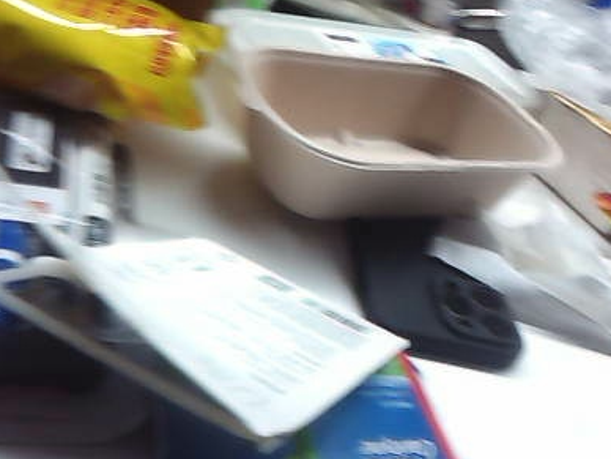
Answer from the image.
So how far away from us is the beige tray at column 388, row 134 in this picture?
462 millimeters.
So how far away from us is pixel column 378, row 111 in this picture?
450 millimeters.
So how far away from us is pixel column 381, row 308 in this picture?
329 millimeters.
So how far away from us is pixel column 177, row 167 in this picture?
379 millimeters.
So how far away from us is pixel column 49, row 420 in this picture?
236 millimeters.
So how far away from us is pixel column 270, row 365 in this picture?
217 millimeters.
